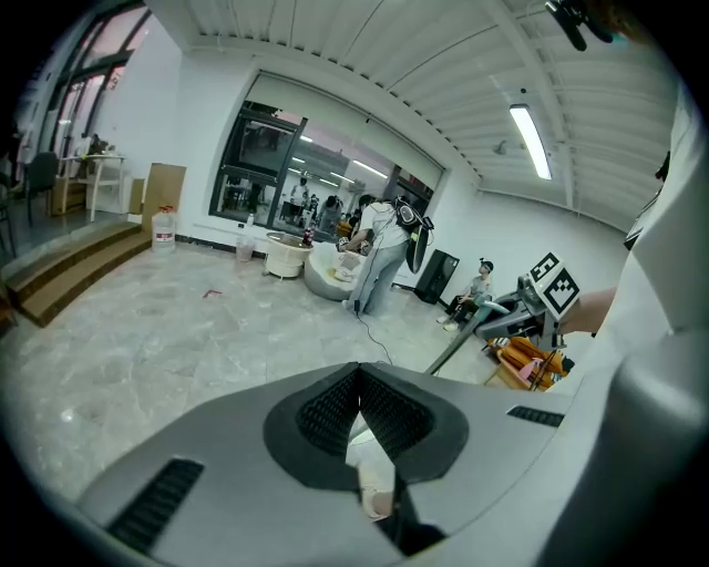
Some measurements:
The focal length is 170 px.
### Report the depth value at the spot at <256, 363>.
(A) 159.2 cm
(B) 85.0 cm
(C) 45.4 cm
B

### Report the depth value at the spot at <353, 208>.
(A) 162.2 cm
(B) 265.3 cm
B

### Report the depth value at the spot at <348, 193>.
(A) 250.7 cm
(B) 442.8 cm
A

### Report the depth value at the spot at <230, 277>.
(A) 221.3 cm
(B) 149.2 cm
B

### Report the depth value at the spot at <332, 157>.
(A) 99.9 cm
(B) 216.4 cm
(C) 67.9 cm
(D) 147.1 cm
B

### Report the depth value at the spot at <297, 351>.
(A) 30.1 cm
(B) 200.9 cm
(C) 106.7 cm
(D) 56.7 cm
C

